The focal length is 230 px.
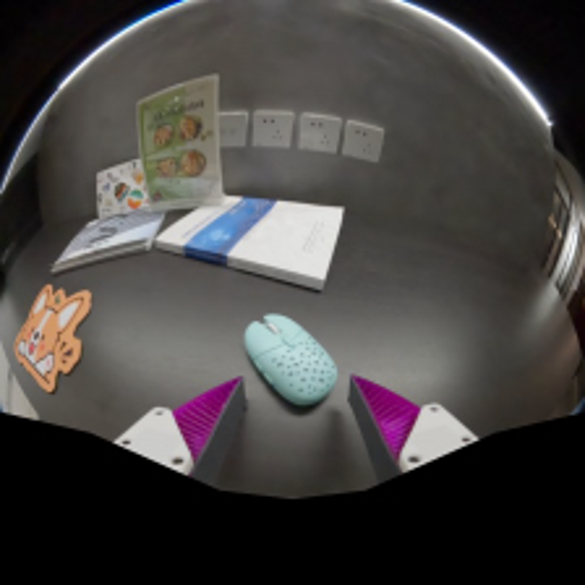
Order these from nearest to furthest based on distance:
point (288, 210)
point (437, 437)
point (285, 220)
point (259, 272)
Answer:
point (437, 437) < point (259, 272) < point (285, 220) < point (288, 210)

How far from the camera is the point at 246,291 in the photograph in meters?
0.300

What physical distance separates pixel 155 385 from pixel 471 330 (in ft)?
1.424

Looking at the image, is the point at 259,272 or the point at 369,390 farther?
the point at 259,272

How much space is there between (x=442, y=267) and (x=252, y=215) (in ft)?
1.322

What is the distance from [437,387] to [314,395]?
15.2 centimetres

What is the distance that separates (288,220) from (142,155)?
394mm

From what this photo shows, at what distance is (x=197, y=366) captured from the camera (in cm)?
21.1

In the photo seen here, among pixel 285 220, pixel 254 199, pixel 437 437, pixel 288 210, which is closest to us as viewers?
pixel 437 437

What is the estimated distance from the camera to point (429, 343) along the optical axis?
0.255 metres

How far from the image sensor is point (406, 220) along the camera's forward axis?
0.534 meters

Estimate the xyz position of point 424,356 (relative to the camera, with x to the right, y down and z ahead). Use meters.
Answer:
(0.162, 0.080, 0.241)

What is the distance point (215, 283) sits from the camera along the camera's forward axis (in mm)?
307

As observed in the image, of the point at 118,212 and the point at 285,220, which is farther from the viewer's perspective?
the point at 118,212

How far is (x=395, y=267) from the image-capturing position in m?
0.376

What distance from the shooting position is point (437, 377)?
21.8 cm

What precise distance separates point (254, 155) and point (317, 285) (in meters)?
0.360

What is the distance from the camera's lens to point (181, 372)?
0.203 m

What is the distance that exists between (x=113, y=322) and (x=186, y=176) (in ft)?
1.142

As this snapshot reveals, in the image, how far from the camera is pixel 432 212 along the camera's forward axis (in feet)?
1.667

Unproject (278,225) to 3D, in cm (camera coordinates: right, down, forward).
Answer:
(-2.6, -11.6, 39.1)

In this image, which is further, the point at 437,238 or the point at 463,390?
the point at 437,238

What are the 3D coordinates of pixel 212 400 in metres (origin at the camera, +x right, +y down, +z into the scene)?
(-0.049, 0.066, 0.121)
